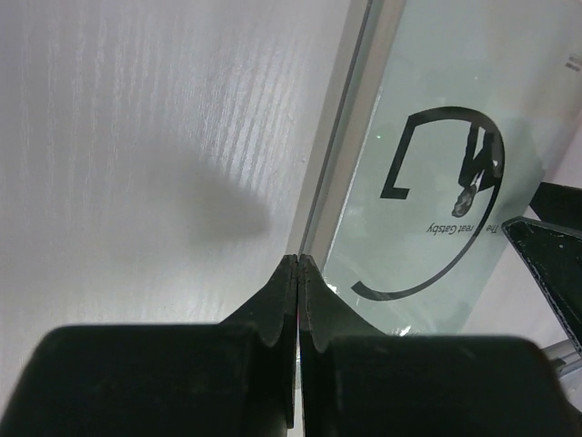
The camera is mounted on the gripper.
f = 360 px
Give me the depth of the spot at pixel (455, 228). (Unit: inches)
It's roughly 7.9 in from the lens.
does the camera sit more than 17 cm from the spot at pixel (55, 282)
no
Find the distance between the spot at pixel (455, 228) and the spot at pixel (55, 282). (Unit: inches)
About 7.6 in.
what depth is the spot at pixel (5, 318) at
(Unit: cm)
Looks like 12.1 cm.
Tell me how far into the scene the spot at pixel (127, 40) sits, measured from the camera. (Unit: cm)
10.2 cm, roughly.
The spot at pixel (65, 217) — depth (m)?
Depth: 0.116 m.
